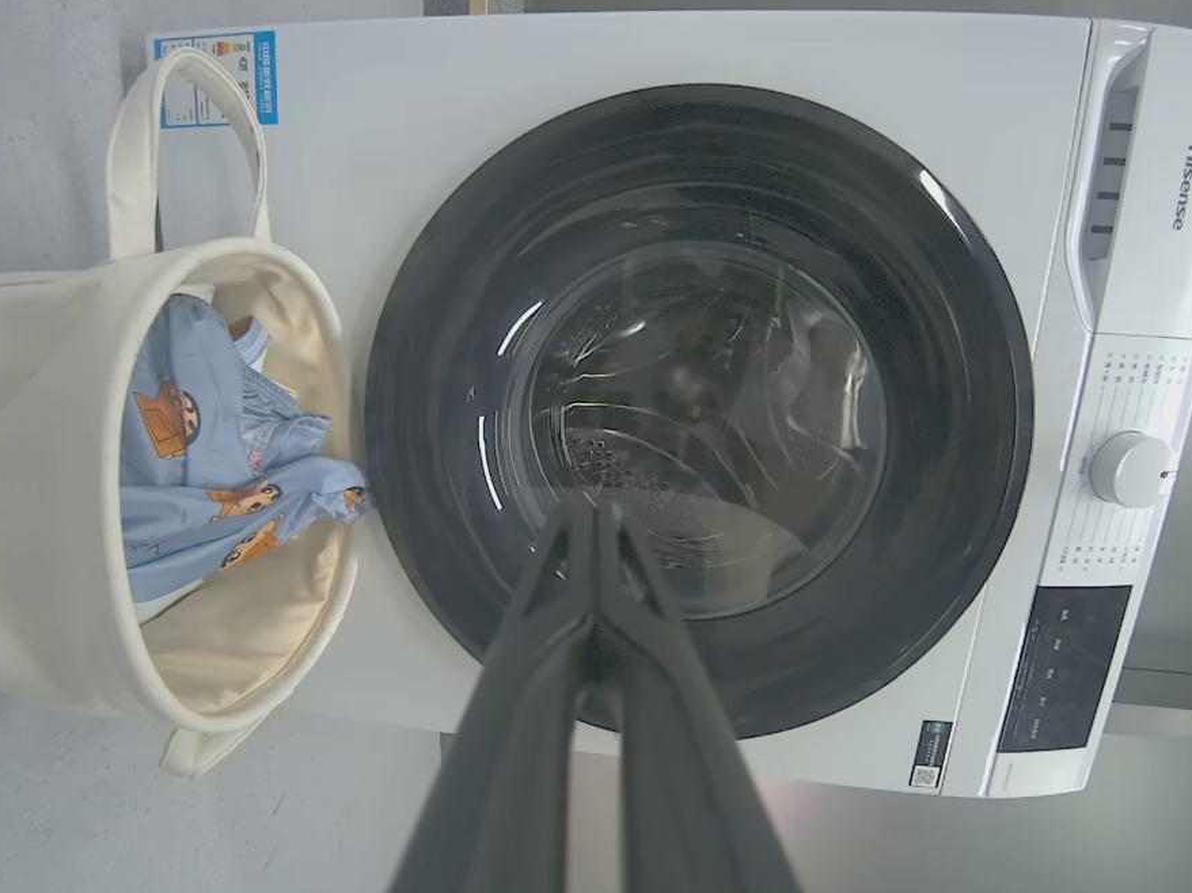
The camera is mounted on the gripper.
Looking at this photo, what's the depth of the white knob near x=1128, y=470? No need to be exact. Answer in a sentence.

The camera is separated from the white knob near x=1128, y=470 by 47 cm.

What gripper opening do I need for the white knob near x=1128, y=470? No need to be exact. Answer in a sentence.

A grasp on the white knob near x=1128, y=470 requires a jaw opening of about 5 cm.

